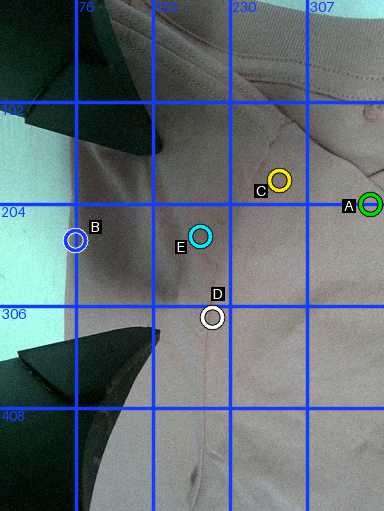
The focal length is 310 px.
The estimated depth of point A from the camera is twelve centimetres.
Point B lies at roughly nineteen centimetres from the camera.
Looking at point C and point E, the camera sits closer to point C.
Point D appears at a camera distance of seventeen centimetres.
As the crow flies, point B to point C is twelve centimetres.
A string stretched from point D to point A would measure nine centimetres.
